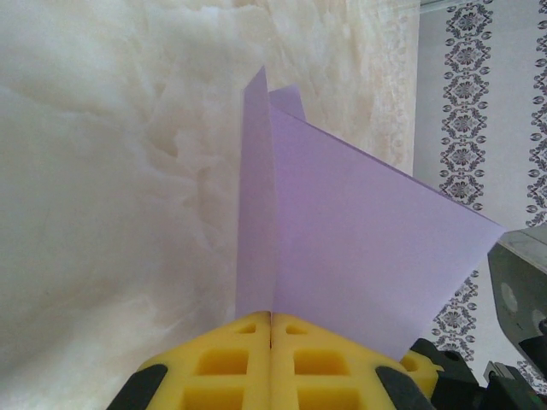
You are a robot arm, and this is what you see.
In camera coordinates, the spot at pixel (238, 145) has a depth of 15.0 centimetres.
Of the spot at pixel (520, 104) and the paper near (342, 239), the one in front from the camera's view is the paper near (342, 239).
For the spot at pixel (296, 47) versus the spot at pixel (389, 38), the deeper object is the spot at pixel (389, 38).
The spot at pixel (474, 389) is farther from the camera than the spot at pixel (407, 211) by 3.7 centimetres.
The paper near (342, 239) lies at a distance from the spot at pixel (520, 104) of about 63.2 centimetres.
